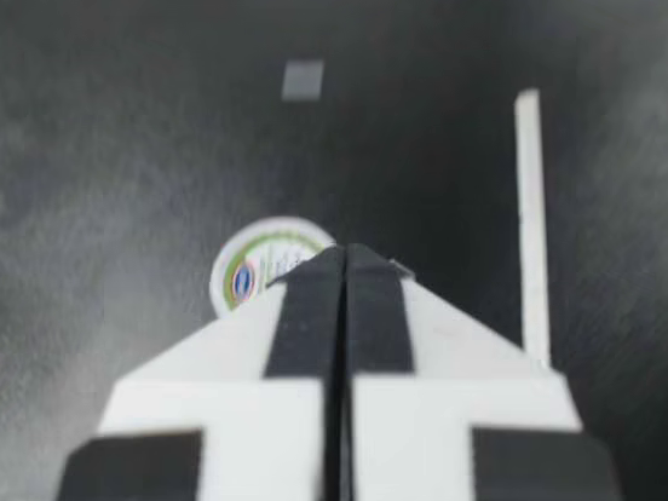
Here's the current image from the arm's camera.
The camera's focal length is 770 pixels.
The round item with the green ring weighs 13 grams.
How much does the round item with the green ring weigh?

13 grams

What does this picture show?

It shows a black and white gripper above a dark surface, close to a round white item with a green ring on its label.

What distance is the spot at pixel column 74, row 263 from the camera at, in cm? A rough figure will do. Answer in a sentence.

The spot at pixel column 74, row 263 sits about 34cm away.

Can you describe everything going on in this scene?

A black and white gripper reaches in from the bottom of the view over a dark surface. Just beyond its tips is a round white item with a green ring and a small blue and red oval logo. A narrow white strip lies to the right, and a small grey patch sits further up the surface.

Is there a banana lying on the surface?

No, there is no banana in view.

